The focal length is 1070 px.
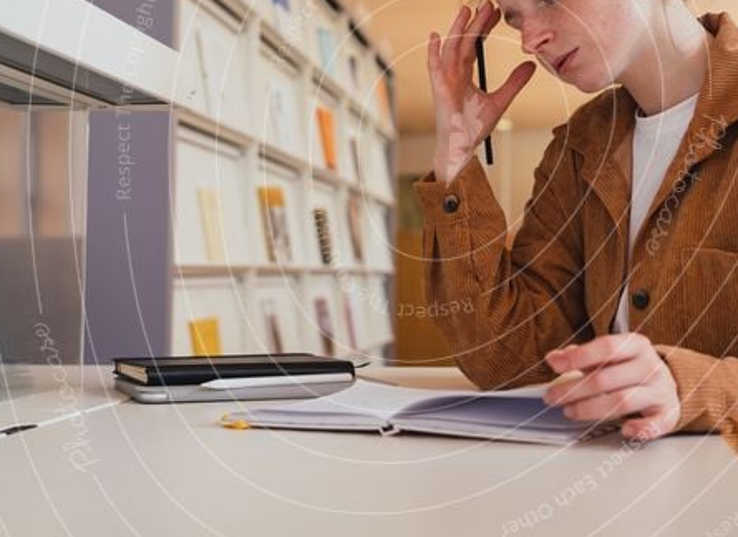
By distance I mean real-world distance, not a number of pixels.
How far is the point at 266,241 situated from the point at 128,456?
95.2 inches

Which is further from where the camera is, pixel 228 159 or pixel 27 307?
pixel 228 159

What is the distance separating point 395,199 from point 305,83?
1792 millimetres

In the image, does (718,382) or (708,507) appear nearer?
(708,507)

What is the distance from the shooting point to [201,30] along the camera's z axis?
2556 millimetres

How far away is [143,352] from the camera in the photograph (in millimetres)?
2118

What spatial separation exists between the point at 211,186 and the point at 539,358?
162 centimetres

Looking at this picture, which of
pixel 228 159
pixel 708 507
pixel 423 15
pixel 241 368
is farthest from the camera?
pixel 423 15

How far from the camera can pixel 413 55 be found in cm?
665

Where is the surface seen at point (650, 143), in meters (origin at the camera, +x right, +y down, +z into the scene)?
(0.30, -0.13, 1.12)

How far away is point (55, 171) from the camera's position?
1112 mm

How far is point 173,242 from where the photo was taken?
219 cm

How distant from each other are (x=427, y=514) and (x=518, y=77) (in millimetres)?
747

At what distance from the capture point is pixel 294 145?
3479 millimetres

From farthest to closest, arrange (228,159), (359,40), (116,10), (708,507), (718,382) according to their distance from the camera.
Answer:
(359,40) > (228,159) > (116,10) > (718,382) > (708,507)

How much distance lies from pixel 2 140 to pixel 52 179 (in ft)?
0.24

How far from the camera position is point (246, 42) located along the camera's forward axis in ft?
9.60

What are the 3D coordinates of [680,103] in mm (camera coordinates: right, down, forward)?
(328, -173, 1097)

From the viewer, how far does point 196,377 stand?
3.22 feet

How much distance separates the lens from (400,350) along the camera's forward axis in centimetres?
775

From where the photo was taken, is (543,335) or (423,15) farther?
(423,15)

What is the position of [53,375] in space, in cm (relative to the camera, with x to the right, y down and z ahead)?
(-32, 11, 114)

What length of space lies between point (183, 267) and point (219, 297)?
0.34m
